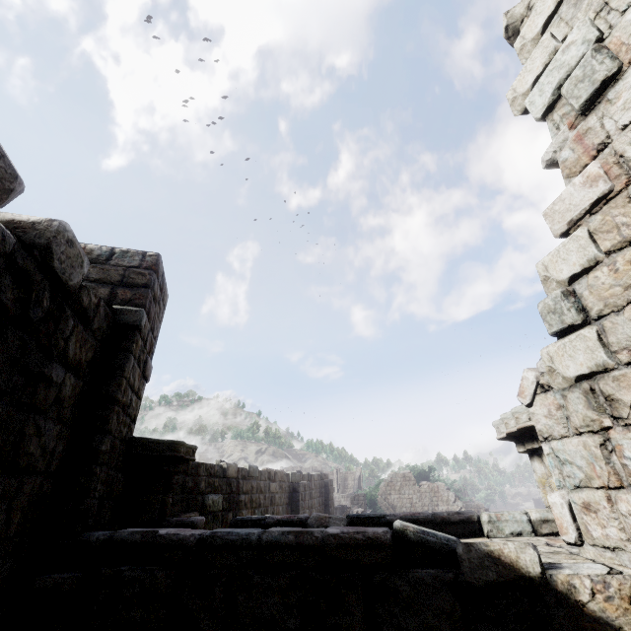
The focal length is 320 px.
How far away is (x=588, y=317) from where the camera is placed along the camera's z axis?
8.95ft

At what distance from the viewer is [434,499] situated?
20.7m

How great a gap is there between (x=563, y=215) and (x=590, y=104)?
93 cm

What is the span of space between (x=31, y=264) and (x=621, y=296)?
4.58 m

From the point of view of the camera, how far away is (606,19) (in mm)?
2654

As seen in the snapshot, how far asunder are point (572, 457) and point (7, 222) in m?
5.23

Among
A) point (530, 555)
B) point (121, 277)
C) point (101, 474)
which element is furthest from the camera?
point (121, 277)

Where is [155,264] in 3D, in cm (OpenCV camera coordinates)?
(-245, -78, 482)

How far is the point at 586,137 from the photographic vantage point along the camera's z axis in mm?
2803

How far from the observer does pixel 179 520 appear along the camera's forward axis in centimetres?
474

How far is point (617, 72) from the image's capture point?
2531mm

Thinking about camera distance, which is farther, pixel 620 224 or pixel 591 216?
pixel 591 216

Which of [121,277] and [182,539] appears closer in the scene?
[182,539]

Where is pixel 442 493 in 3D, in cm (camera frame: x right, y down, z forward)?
(831, 1167, 2069)

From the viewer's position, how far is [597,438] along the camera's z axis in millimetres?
2619

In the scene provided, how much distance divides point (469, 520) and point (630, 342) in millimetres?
2859

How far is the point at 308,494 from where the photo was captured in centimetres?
1581

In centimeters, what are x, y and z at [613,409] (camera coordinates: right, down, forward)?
(237, 75, 251)

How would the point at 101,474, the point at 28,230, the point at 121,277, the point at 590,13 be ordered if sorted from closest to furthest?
the point at 28,230
the point at 590,13
the point at 101,474
the point at 121,277

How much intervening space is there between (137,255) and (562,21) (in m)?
5.75

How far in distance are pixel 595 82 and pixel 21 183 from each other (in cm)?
445

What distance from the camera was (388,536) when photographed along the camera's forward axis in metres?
2.62
